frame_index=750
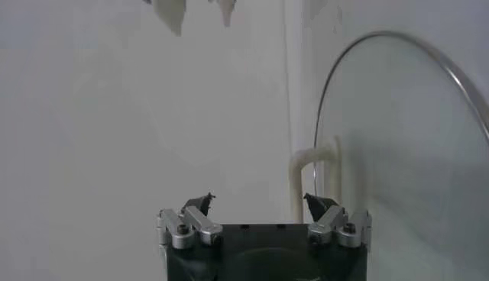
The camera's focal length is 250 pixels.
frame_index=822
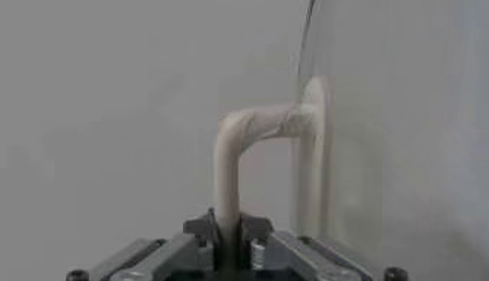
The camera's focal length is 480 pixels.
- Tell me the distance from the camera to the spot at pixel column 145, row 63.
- 0.481 m
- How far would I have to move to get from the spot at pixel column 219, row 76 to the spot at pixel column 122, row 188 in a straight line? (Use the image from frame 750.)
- 0.318 m
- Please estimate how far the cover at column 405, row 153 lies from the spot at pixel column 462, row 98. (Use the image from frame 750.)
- 0.059 m
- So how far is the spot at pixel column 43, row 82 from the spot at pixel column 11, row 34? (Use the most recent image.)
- 0.060 m
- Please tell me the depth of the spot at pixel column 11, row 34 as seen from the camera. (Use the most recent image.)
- 0.474 m
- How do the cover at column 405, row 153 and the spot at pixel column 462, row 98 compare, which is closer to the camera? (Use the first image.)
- the spot at pixel column 462, row 98
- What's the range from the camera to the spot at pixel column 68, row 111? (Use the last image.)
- 0.491 m
